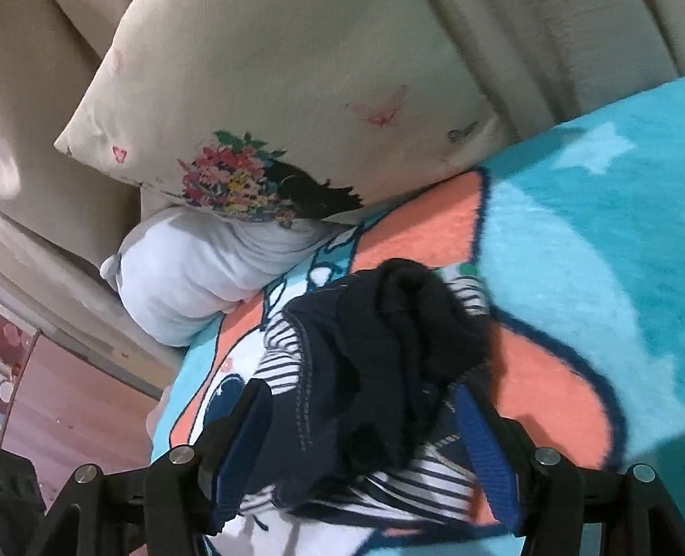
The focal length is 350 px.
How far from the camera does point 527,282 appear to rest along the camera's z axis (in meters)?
0.18

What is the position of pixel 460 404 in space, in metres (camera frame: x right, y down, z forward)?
(0.039, 0.042, 0.107)

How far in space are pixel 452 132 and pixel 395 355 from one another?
18.1cm

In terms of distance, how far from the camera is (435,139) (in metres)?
0.24

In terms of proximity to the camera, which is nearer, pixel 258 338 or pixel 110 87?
pixel 110 87

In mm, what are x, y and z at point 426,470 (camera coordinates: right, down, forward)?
(36, 85, 136)

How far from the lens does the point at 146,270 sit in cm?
42.3

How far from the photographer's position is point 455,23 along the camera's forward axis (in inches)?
7.10

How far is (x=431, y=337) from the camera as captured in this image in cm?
15.5

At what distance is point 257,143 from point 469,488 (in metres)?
0.24

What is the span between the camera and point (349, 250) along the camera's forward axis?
1.103 ft

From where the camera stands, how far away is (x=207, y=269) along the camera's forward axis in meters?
0.40

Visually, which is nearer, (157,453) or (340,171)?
(340,171)

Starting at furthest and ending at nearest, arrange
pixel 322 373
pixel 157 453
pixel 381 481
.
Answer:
pixel 157 453, pixel 322 373, pixel 381 481

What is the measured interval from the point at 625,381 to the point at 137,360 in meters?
1.82

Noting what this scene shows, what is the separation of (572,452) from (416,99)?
0.728 ft

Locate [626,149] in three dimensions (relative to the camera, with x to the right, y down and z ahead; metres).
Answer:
(0.176, -0.084, 0.158)

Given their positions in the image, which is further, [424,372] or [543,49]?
[543,49]

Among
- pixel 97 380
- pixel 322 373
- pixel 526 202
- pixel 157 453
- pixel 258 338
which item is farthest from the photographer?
pixel 97 380

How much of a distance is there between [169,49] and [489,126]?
243 mm

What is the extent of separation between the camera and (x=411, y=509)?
5.16 inches

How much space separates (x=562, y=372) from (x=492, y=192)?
14.1cm

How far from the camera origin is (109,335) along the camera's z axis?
4.110 ft
